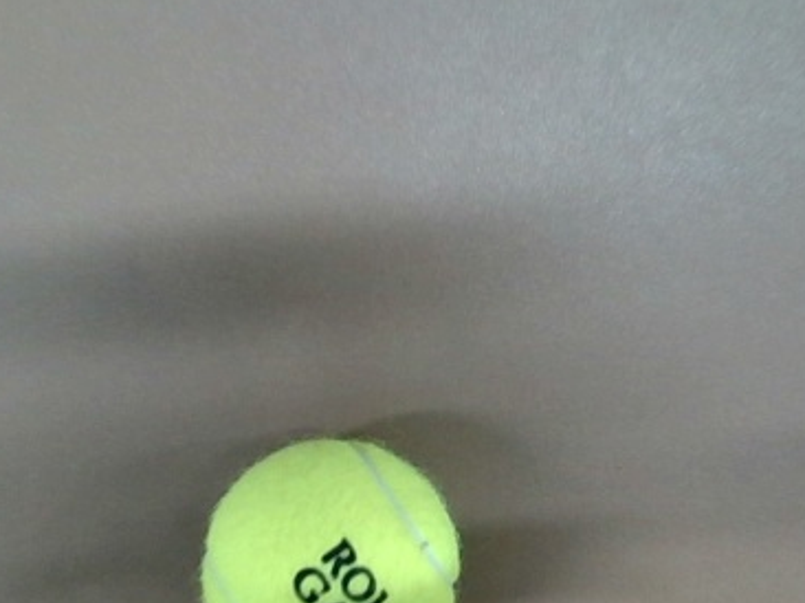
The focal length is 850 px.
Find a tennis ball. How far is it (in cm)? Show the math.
Pixel: (328, 573)
Edges: (207, 547), (455, 589)
Size in the image = sqrt((455 - 207)^2 + (589 - 547)^2) = 252 px
Real size ≈ 6.4 cm
Distance = focal length * real size / size in the image = 850 * 6.4 / 252 = 21.6 cm
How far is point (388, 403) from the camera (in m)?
0.252
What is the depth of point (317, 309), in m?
0.246
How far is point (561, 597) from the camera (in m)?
0.267
